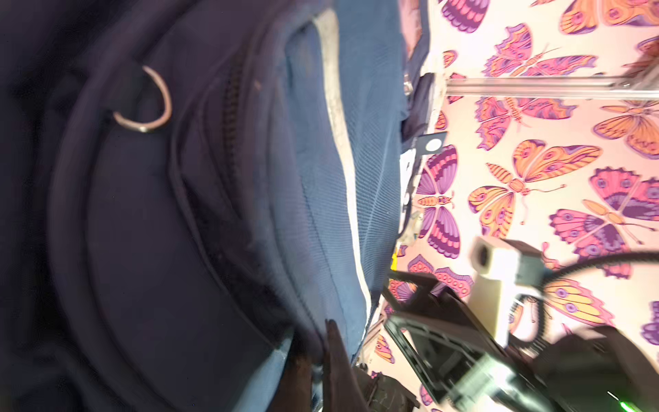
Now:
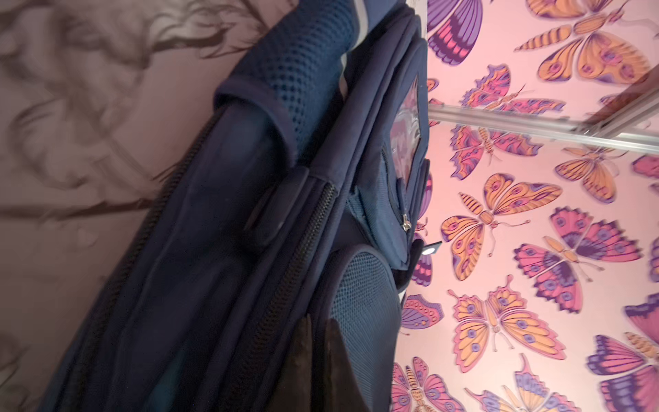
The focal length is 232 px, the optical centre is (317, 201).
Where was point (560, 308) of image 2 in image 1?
[606, 274]
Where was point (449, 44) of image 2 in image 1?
[463, 10]
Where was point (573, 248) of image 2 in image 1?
[618, 210]
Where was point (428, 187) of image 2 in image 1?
[453, 161]
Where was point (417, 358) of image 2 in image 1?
hidden
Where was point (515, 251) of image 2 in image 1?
[550, 217]
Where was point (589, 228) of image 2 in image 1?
[637, 187]
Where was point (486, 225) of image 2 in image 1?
[517, 193]
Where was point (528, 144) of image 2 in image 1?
[560, 106]
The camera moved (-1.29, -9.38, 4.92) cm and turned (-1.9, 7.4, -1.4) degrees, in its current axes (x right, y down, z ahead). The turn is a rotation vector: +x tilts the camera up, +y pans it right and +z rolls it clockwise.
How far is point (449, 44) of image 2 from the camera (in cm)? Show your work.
Same point in image 1: (463, 10)
Lens distortion: small, but non-square pixels can throw off triangulation
Depth ≈ 48.6 cm
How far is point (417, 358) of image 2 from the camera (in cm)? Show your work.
Same point in image 1: hidden, so can't triangulate
Depth ≈ 67.5 cm
